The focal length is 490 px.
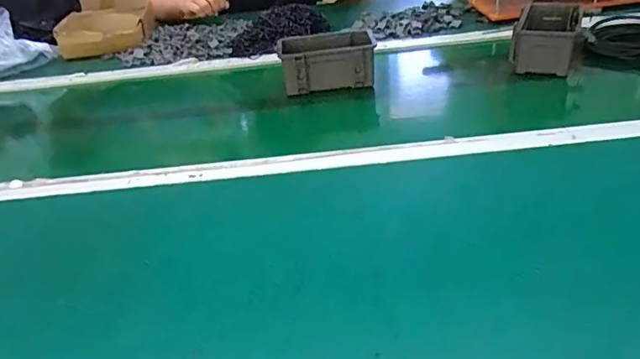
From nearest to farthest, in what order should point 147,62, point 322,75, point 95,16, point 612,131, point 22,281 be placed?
1. point 22,281
2. point 612,131
3. point 322,75
4. point 147,62
5. point 95,16

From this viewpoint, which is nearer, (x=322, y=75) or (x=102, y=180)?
(x=102, y=180)

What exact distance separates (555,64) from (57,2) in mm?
1506

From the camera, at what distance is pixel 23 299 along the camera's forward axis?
1.827 ft

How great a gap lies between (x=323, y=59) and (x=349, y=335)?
469mm

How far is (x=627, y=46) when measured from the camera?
0.87 meters

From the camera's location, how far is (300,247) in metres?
0.65

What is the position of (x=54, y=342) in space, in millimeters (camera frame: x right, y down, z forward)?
(-298, 183, 552)

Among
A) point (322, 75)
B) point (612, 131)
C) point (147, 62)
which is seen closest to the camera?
point (612, 131)

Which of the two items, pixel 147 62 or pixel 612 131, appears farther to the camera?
pixel 147 62

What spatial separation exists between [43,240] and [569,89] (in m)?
0.92

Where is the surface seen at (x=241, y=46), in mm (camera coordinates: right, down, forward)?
(-177, -300, 1109)

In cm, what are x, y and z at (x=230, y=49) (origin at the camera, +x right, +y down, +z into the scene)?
(-20.4, -29.7, 112.0)

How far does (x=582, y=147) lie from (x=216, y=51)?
781mm

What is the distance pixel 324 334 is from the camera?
625 mm

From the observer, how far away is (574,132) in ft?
2.23

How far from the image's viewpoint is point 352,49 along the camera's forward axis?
2.820 feet

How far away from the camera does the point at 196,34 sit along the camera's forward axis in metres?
1.16

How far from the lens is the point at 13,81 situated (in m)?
1.14

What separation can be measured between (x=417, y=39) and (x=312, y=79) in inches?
12.59

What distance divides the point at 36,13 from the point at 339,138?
118.1 centimetres

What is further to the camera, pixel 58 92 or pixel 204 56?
pixel 58 92

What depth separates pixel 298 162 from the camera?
2.249ft
